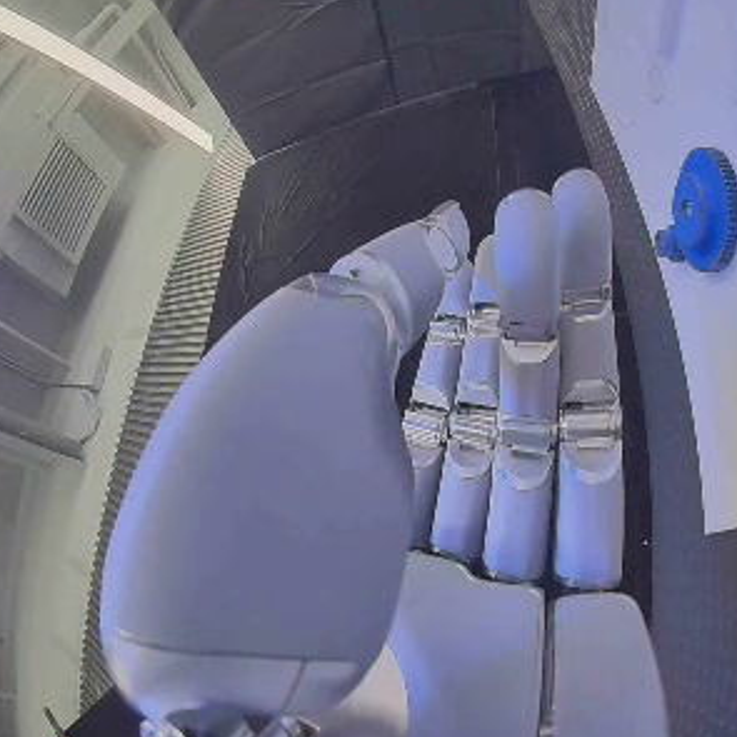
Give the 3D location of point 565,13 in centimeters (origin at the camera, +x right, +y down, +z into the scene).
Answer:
(25.1, -35.5, 29.0)

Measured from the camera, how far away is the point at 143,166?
77.73 inches

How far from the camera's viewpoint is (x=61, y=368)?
1.49 m

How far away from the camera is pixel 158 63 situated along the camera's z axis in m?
2.02

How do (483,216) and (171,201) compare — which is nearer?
(483,216)

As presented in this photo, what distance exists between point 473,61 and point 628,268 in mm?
1016

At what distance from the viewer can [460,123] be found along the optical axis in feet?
3.12

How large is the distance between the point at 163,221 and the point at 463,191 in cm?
159.0

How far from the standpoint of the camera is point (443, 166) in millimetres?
925

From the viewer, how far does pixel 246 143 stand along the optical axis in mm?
1334

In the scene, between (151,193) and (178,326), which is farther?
(151,193)

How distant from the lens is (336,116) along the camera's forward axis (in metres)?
1.20

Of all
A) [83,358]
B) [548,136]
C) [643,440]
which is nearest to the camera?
[643,440]

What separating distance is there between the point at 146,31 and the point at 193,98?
0.64m

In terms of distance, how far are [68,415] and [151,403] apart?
78.6 centimetres

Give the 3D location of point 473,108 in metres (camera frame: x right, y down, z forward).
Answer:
(0.347, -0.680, 0.951)

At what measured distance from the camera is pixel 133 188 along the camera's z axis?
1.90m
